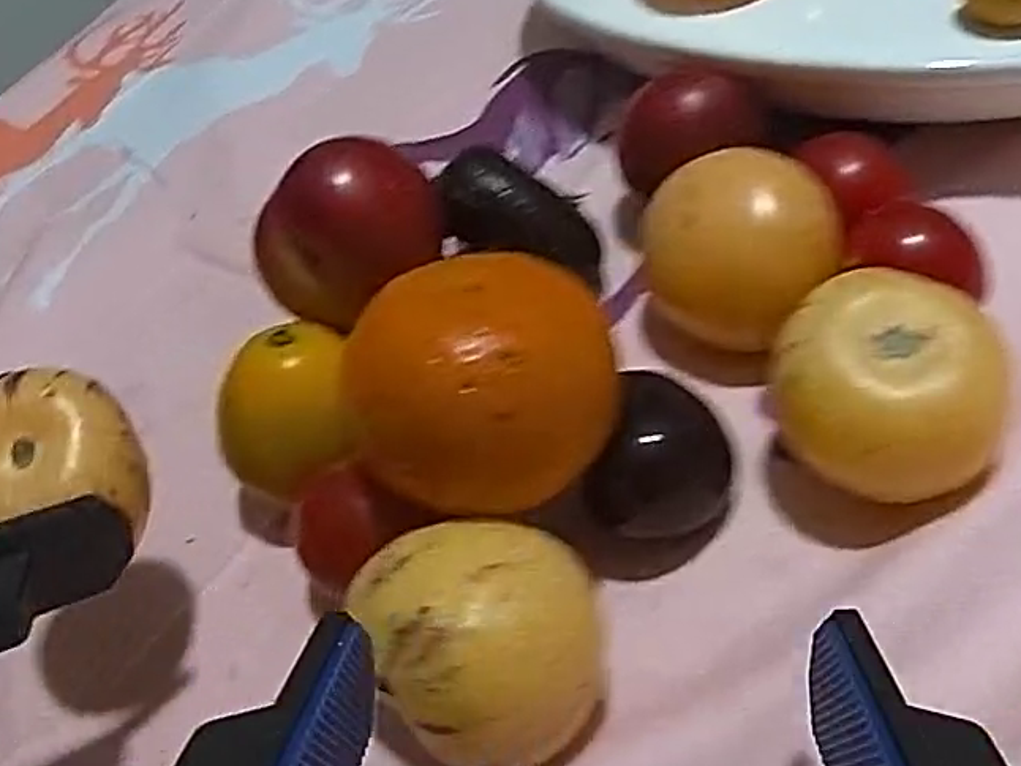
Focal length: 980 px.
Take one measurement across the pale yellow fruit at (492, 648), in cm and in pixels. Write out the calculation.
Actual size ≈ 3.9 cm
Edge pixels: (439, 525), (543, 764)
Size in the image = √((543 − 439)² + (764 − 525)²) = 261 px
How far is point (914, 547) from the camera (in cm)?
16.1
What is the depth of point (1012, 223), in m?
0.214
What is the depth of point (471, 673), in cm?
13.2
